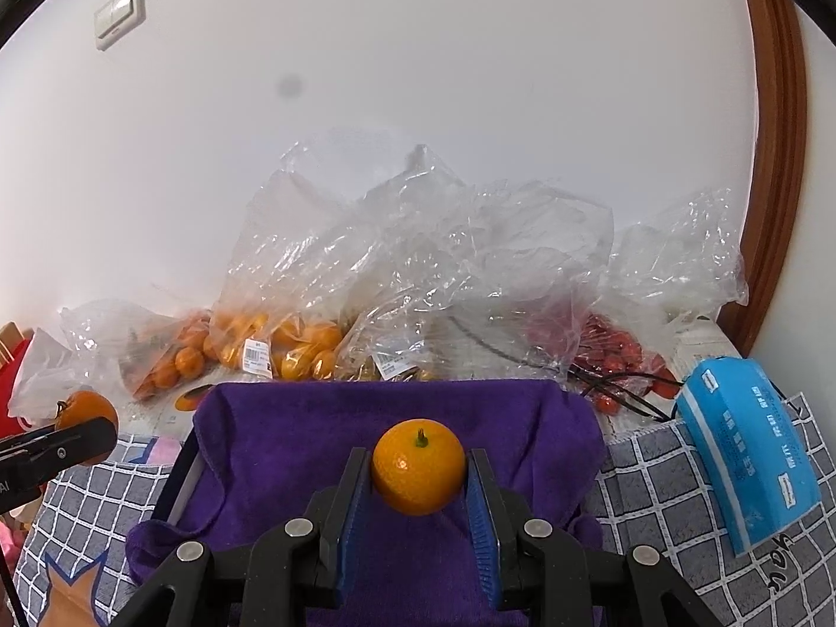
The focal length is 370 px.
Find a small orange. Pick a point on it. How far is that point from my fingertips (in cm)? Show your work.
Where the fingertips would meet: pixel (421, 467), depth ≈ 12.9 cm
Small orange: pixel (419, 456), depth ≈ 10.6 cm
Ahead = object depth - fingertip depth = 10.6 - 12.9 = -2.3 cm
Right of the fingertips ≈ -0.1 cm
Down from the fingertips ≈ -1.0 cm
Total distance = √(ahead² + right² + down²) = √((-2.3)² + (-0.1)² + (-1.0)²) = 2.5 cm
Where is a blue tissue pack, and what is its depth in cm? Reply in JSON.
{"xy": [728, 435], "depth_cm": 19.4}
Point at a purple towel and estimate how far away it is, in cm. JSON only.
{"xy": [271, 443], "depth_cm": 31.0}
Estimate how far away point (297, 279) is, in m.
0.351
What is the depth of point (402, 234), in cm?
29.6
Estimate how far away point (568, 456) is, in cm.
23.9
